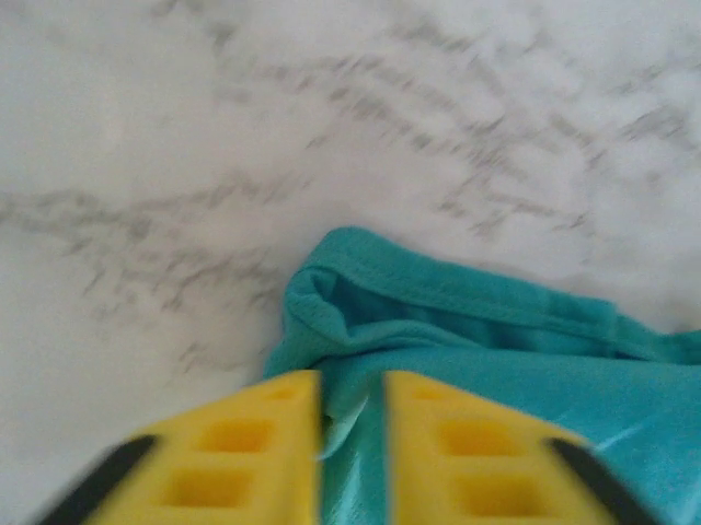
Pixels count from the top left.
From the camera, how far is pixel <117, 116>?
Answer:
8.5 cm.
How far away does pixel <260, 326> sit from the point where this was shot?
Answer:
10.3 cm.
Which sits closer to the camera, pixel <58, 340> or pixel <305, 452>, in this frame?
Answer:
Pixel <305, 452>.
